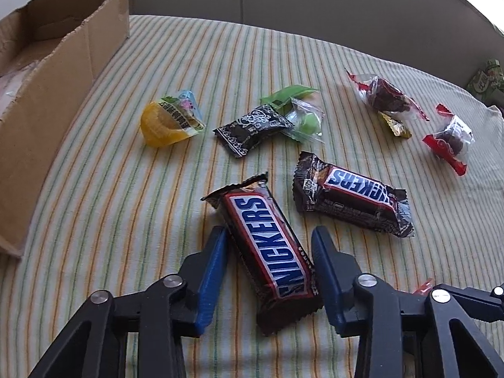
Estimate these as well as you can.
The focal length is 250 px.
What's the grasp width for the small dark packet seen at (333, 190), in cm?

2.9 cm

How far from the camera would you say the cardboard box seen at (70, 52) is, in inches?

4.4 in

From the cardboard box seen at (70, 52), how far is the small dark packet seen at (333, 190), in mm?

187 mm

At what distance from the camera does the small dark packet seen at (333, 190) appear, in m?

0.139 m

